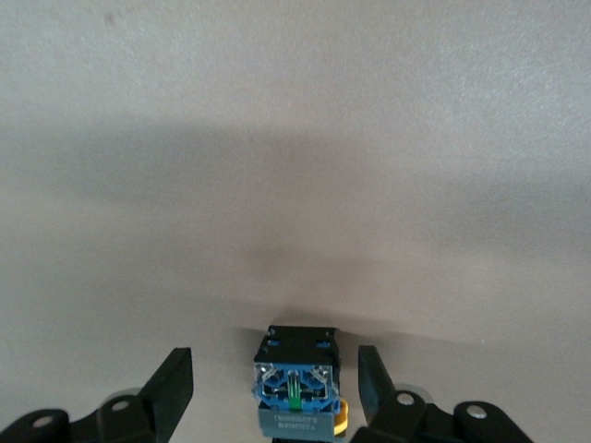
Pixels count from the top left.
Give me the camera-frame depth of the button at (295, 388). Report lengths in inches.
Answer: 5.8in
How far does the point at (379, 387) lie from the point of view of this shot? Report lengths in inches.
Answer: 4.7in
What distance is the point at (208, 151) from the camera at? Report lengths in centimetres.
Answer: 15.0cm
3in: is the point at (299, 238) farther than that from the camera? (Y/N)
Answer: Y
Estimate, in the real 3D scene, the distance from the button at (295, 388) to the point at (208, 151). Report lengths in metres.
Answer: 0.105m
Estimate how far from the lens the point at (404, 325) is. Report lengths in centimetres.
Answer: 16.1cm
